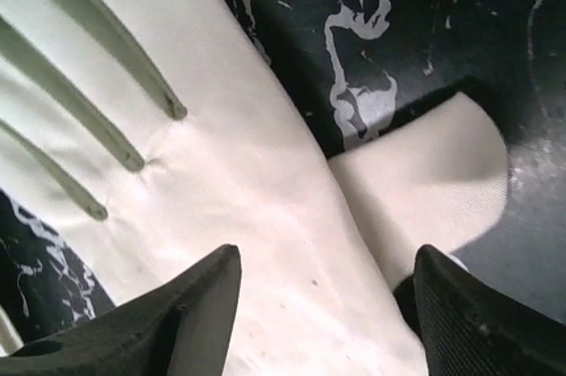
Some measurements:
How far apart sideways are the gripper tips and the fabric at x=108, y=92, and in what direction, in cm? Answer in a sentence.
The sideways correction needed to align the end effector with the fabric at x=108, y=92 is 7.9 cm left.
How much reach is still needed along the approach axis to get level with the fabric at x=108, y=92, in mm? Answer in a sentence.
The approach depth from the fingertips to the fabric at x=108, y=92 is about 63 mm.
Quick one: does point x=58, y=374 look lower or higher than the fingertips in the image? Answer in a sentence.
Point x=58, y=374 is lower in the image.
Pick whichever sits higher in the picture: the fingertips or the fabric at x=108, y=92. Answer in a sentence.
The fabric at x=108, y=92 is higher in the picture.
